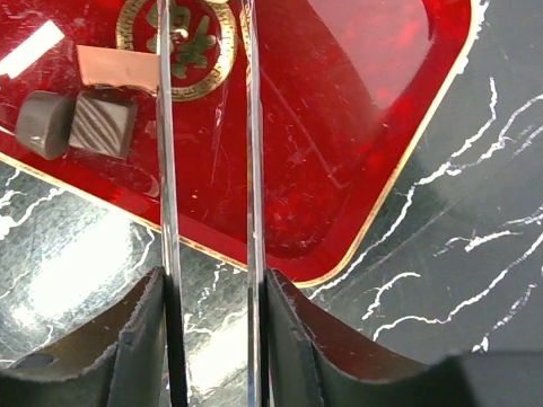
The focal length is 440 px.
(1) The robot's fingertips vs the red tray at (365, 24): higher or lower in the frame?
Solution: Lower.
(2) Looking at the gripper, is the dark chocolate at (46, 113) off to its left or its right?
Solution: Left.
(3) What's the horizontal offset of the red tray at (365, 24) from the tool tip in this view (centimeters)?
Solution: Right by 7.2 centimetres.
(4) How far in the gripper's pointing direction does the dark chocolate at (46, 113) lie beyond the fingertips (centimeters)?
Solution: 6.9 centimetres.
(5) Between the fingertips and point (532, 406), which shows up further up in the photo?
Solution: The fingertips.
